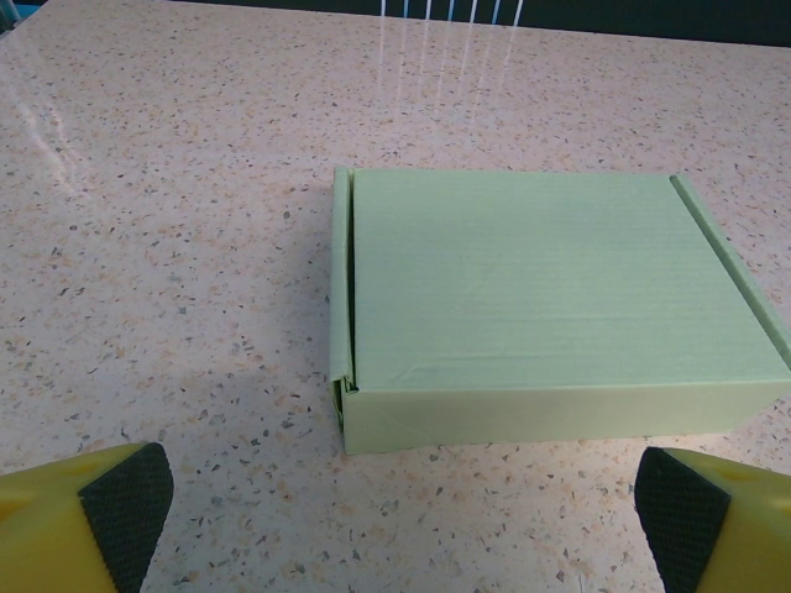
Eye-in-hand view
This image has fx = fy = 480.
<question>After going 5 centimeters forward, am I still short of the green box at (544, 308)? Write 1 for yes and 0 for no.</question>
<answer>1</answer>
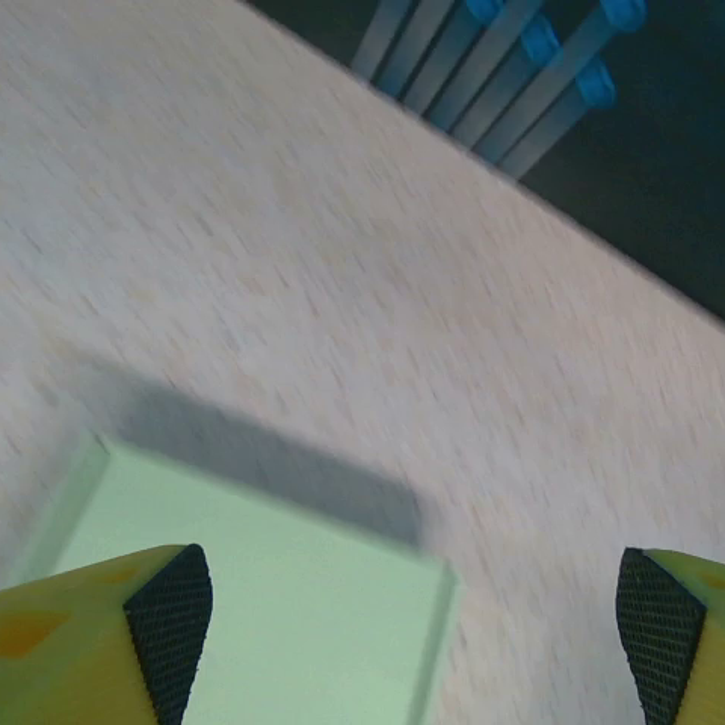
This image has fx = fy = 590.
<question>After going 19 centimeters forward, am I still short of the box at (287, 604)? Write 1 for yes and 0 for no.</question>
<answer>0</answer>
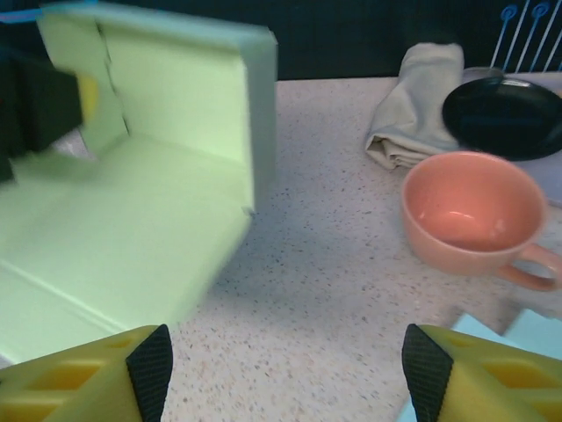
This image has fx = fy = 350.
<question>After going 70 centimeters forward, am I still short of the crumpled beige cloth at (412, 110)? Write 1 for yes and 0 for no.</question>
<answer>0</answer>
